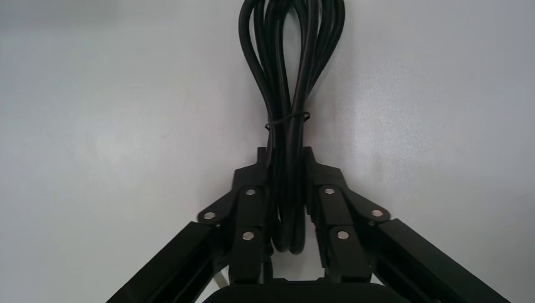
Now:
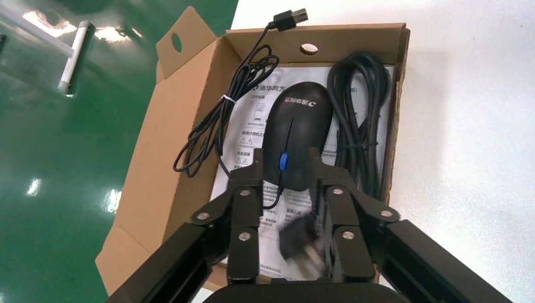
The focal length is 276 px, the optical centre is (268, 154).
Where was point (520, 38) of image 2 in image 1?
out of view
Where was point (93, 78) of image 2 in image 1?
out of view
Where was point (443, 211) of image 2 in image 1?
out of view
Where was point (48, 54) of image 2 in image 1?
out of view
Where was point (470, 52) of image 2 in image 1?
out of view
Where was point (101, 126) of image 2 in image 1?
out of view
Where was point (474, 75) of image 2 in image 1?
out of view
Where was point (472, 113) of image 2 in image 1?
out of view
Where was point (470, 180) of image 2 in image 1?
out of view
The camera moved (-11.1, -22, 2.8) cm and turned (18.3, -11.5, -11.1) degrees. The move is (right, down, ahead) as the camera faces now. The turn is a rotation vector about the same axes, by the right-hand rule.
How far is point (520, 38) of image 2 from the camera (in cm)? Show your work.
Same point in image 1: out of view, so can't triangulate
Depth by eye ≈ 23.7 cm
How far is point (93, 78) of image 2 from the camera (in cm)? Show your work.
Same point in image 1: out of view, so can't triangulate
Depth by eye ≈ 149.1 cm
